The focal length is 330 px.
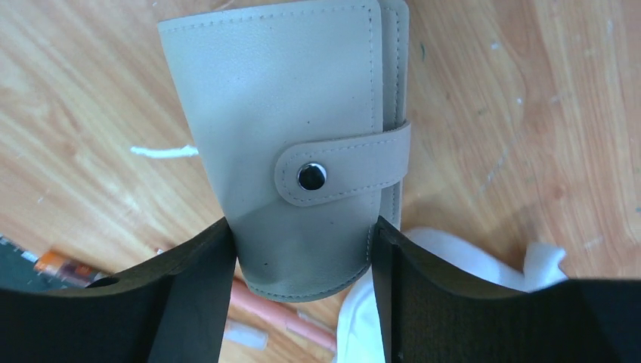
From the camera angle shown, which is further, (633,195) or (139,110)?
(633,195)

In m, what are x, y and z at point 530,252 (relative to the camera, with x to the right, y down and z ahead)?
(0.113, 0.038, 0.171)

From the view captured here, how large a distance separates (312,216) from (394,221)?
0.137 ft

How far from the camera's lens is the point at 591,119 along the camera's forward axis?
0.499 feet

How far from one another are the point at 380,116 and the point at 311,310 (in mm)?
155

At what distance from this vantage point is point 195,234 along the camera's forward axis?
178 millimetres

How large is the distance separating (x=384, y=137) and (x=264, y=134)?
0.127 ft

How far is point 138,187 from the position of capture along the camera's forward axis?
16.1cm

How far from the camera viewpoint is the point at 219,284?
11.1 centimetres

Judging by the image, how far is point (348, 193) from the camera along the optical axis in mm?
110

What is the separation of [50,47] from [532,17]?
0.19m

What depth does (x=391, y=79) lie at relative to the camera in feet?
0.35

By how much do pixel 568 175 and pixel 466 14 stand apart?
10.4 cm

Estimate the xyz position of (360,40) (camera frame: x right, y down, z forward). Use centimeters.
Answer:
(1.3, -4.2, 9.8)

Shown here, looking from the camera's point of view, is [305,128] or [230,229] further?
[230,229]

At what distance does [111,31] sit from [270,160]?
85 millimetres

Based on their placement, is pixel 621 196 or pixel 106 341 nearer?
pixel 106 341

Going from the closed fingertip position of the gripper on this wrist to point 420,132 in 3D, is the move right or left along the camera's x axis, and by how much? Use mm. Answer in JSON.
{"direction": "right", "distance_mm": 54}

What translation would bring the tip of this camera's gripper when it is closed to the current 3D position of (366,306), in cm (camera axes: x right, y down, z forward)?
(3.5, 5.4, 3.9)

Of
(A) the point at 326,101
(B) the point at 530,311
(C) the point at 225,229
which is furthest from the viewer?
(C) the point at 225,229

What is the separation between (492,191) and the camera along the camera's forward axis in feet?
0.56

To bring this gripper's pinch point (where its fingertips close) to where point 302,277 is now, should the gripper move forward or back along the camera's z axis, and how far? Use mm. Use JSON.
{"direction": "back", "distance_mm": 25}

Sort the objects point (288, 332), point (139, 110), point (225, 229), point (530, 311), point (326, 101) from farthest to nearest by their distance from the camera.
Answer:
point (288, 332) > point (139, 110) > point (225, 229) > point (326, 101) > point (530, 311)

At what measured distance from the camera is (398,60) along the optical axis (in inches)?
4.20

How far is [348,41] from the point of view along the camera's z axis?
0.317 feet

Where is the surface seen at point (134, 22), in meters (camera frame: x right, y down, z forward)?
(-0.070, -0.060, 0.123)

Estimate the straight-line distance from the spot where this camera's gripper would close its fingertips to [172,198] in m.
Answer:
0.07
